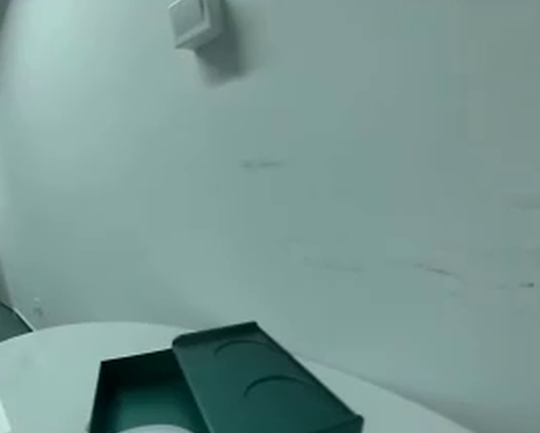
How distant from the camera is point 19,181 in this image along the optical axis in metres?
1.35

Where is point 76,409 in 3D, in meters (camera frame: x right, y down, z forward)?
(-0.258, 0.272, 0.320)

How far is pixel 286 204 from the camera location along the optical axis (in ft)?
1.68

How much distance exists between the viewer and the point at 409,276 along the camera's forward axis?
1.372ft

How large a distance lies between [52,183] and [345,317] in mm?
1174

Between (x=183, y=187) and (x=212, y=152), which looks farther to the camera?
(x=183, y=187)

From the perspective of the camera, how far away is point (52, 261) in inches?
48.09

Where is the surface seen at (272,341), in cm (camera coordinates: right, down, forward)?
(1.0, 17.2, 42.4)

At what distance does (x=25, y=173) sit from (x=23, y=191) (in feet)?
0.49

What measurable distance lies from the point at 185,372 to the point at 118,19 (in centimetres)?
79.5

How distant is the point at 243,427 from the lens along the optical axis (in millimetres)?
252

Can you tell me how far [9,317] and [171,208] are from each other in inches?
123.28

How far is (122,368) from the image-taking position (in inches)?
14.87

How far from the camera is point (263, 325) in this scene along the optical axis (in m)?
0.56

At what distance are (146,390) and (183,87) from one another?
553 mm

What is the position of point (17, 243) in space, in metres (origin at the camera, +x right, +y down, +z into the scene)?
(-1.649, 0.094, 1.616)

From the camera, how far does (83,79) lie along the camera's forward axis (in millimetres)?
801

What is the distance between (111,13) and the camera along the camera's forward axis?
0.68m

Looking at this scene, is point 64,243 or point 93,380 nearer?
point 93,380

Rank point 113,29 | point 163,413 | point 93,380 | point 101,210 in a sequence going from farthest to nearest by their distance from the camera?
1. point 101,210
2. point 113,29
3. point 93,380
4. point 163,413

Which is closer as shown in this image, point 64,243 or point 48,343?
point 48,343

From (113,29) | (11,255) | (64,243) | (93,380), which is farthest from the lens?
(11,255)

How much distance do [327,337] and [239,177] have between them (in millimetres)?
299
